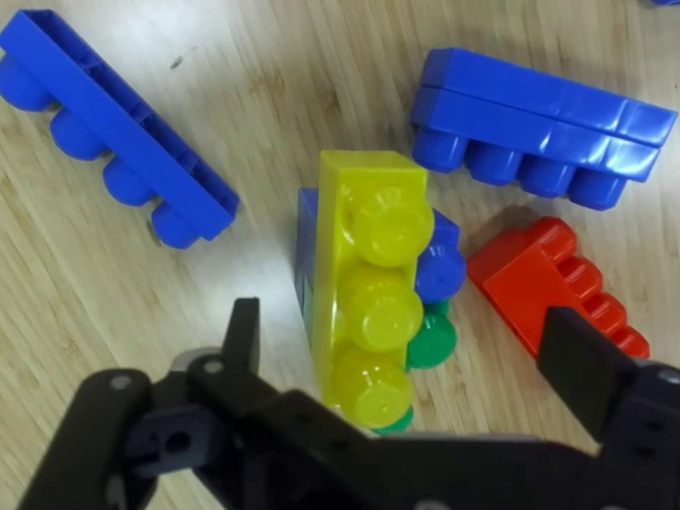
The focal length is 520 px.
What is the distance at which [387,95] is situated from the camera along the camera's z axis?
10.87 inches

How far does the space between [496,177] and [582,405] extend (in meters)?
0.154

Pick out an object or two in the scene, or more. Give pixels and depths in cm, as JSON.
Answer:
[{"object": "wider blue brick", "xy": [543, 132], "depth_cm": 26.2}, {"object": "red brick", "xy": [529, 284], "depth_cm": 29.4}]

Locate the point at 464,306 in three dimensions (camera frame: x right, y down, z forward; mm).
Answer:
(77, 32, 328)

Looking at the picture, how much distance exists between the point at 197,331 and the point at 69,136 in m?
0.127

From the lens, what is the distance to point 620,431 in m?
0.093

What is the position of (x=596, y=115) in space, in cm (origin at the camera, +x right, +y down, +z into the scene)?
(12.6, -6.9, 26.5)

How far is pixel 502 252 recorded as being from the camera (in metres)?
0.299

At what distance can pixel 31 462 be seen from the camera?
0.311 m

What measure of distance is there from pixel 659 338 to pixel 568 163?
16.9cm

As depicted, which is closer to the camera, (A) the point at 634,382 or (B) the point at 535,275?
(A) the point at 634,382

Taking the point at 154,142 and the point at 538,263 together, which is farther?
the point at 538,263

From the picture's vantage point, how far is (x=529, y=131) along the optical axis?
0.857ft

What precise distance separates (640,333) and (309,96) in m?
0.271

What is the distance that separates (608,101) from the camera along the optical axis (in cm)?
26.4

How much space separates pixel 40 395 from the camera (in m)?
0.298

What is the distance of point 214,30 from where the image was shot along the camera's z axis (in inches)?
9.79

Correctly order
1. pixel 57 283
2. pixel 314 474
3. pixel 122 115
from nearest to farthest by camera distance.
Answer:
pixel 314 474, pixel 122 115, pixel 57 283
